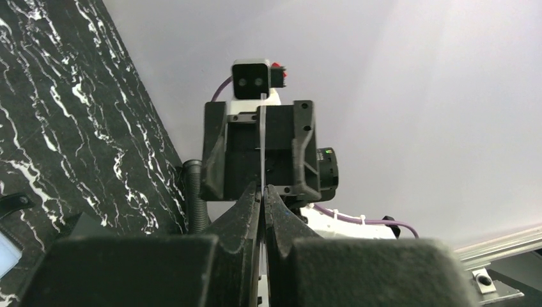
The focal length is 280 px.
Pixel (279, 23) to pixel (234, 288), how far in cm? 71.7 cm
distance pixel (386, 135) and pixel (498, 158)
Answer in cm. 29.3 cm
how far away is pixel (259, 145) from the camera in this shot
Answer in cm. 27.8 cm
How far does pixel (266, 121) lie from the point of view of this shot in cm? 28.6 cm
